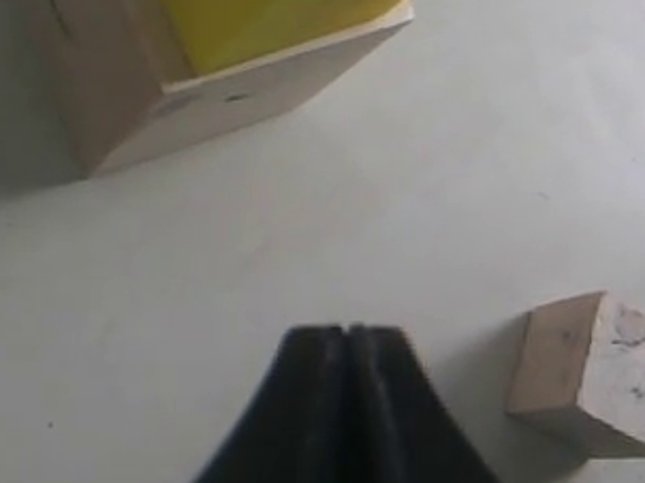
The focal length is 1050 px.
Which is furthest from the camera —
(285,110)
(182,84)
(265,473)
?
(285,110)

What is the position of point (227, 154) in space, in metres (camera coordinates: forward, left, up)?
(0.342, 0.031, 0.028)

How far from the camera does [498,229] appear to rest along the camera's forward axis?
0.382 meters

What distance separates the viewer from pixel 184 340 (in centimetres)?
32.4

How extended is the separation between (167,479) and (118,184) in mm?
88

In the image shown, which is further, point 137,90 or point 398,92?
point 398,92

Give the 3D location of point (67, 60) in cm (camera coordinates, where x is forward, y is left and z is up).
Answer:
(30.0, 7.3, 5.2)

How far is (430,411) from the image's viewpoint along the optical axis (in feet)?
0.321

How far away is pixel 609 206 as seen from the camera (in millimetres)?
406

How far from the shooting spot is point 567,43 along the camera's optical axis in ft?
1.365

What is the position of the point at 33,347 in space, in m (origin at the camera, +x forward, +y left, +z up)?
(0.304, 0.081, -0.029)

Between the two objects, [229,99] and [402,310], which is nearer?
[229,99]

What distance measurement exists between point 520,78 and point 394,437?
0.327 meters

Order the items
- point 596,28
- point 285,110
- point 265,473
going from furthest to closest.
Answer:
point 596,28 > point 285,110 > point 265,473

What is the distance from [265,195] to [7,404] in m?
0.101

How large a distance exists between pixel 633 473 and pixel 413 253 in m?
0.112

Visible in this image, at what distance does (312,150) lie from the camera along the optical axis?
35.6 centimetres

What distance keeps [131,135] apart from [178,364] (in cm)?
7.5

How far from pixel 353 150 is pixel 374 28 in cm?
8.5

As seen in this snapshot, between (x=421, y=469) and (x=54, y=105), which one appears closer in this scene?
(x=421, y=469)

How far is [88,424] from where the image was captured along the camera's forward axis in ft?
1.007

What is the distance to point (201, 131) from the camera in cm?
32.0

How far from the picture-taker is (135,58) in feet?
0.844
